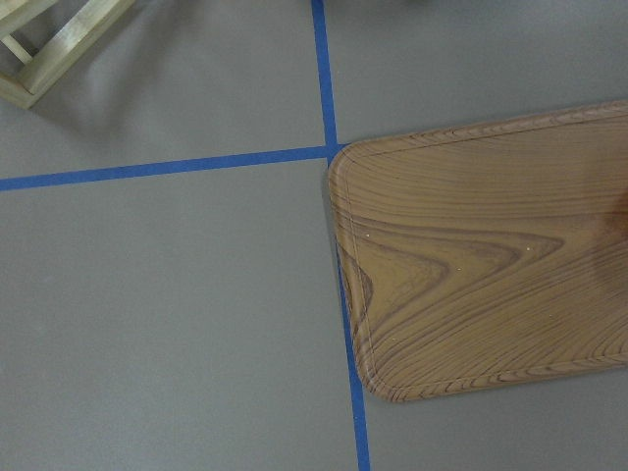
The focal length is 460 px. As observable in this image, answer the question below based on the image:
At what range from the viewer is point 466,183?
1.234 ft

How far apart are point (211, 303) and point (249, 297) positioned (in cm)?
3.3

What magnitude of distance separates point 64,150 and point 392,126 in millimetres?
281

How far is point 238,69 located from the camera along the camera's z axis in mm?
390

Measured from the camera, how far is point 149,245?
0.390 m

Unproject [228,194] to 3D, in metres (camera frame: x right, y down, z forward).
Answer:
(-0.074, -0.037, 0.389)

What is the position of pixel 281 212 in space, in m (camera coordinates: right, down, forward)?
(-0.028, -0.022, 0.388)

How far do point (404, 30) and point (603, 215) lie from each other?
0.226m

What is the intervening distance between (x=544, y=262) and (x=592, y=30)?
7.94 inches

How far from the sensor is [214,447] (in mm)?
386

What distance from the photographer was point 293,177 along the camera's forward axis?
38.9 cm

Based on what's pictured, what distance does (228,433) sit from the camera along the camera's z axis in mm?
387

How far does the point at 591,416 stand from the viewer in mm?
381

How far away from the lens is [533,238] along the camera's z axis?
375 millimetres

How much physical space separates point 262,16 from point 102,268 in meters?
0.255

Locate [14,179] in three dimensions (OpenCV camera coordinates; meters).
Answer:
(-0.258, -0.051, 0.391)

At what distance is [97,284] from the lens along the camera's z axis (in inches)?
15.36

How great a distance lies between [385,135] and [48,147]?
0.289 m
